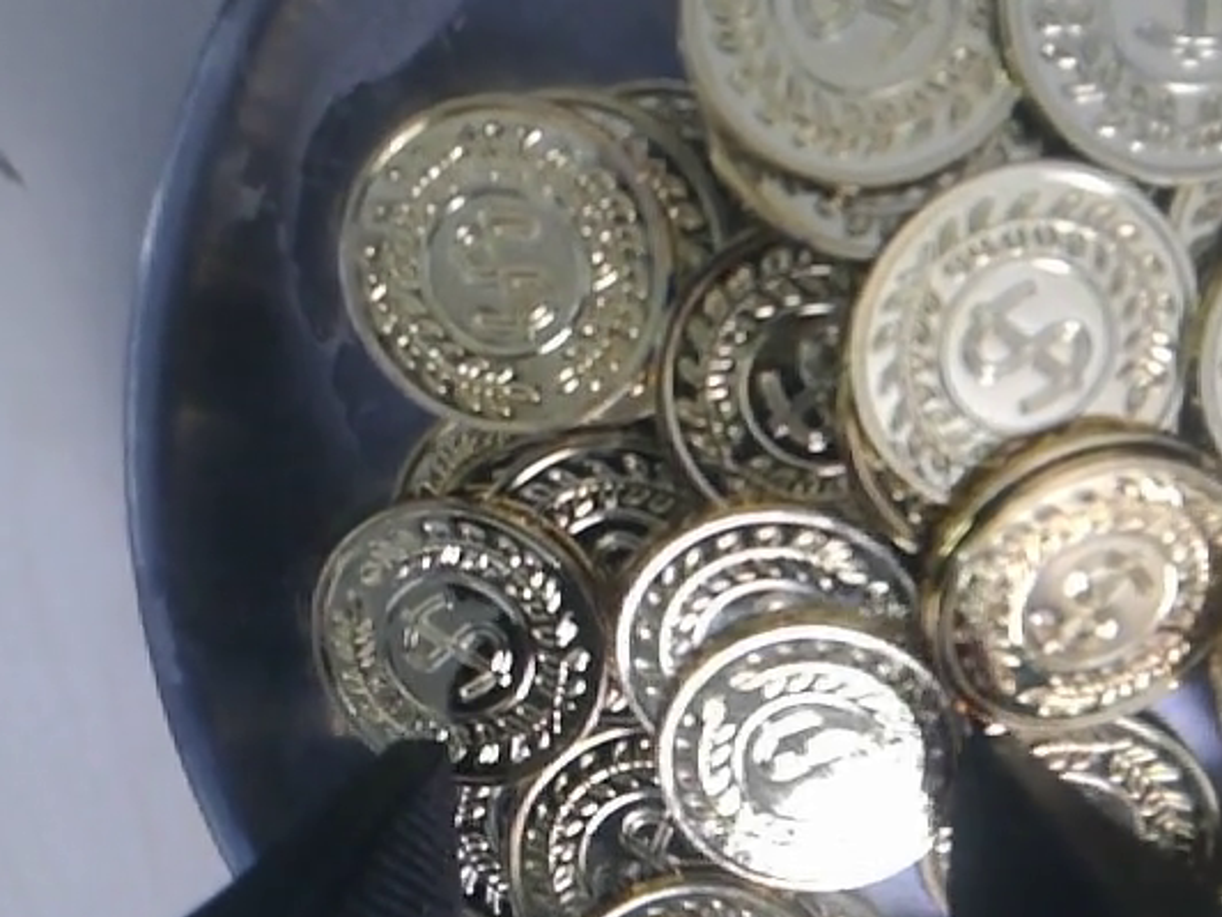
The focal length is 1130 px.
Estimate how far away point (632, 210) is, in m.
0.11
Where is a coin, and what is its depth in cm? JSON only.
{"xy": [1023, 309], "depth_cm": 10.9}
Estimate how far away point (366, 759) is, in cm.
13.3
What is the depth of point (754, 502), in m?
0.12
